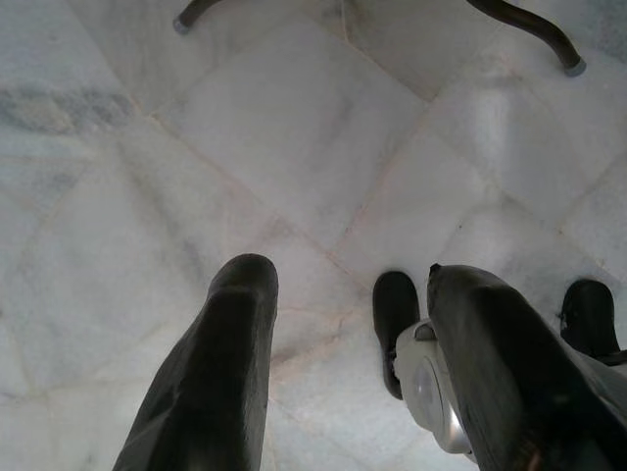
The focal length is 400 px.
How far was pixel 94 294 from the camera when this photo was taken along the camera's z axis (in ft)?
2.28

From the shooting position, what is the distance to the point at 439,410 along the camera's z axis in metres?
0.30

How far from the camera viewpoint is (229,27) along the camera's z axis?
0.69 meters

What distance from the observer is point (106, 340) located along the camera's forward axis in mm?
692

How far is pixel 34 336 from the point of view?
0.70m

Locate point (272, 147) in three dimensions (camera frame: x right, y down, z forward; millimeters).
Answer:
(-78, -147, 673)

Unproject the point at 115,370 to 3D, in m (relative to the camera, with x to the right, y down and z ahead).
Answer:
(-0.353, 0.233, 0.691)

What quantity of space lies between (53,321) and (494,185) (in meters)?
0.79

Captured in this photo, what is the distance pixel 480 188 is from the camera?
0.65m

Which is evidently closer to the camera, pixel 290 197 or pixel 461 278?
pixel 461 278

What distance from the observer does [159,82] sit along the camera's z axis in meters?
0.69

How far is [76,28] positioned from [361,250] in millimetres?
636

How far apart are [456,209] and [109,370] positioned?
648 millimetres

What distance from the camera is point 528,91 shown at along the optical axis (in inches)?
25.72

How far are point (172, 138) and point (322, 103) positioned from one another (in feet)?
0.86

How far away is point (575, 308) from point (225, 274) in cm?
68.7

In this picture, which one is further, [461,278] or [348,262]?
[348,262]

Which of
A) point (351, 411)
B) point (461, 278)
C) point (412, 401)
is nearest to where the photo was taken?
point (461, 278)

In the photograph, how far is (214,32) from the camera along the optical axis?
687mm

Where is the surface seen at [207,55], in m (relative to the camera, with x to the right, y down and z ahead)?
(-0.192, -0.308, 0.686)

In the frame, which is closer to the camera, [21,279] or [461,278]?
[461,278]

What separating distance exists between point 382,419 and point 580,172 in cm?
51.0

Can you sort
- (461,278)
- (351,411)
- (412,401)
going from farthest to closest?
(351,411)
(412,401)
(461,278)
